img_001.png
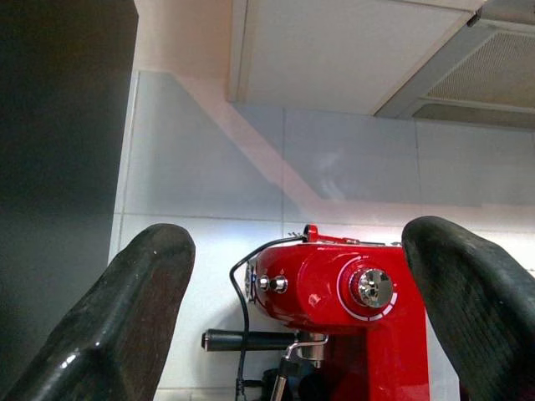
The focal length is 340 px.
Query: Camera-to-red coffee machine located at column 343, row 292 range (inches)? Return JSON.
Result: {"value_in": 15}
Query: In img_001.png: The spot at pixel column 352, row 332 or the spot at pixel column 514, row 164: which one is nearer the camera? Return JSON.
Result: {"value": "spot at pixel column 352, row 332"}
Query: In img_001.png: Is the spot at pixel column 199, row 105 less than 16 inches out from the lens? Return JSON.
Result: {"value": false}
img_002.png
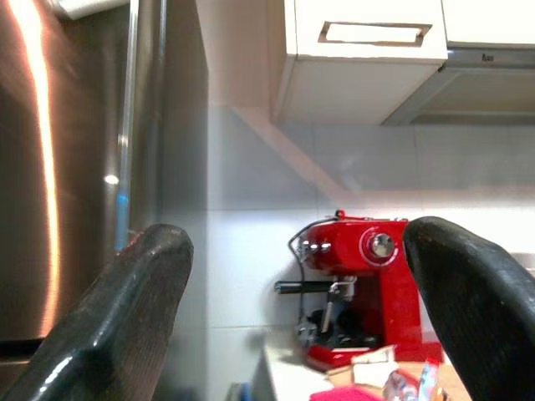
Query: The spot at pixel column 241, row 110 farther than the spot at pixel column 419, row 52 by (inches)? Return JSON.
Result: {"value_in": 11}
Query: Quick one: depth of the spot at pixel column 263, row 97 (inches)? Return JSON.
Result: {"value_in": 36}
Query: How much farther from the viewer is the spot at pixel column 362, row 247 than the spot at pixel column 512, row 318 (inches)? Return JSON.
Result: {"value_in": 23}
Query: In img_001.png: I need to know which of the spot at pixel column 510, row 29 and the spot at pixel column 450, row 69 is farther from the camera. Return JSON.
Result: {"value": "spot at pixel column 450, row 69"}
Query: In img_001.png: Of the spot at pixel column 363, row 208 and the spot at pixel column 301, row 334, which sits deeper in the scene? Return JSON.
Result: {"value": "spot at pixel column 363, row 208"}
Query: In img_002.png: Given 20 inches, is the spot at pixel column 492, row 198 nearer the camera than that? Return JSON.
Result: {"value": false}
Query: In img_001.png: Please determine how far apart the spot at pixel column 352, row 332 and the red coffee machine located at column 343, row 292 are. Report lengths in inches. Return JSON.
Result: {"value_in": 2}
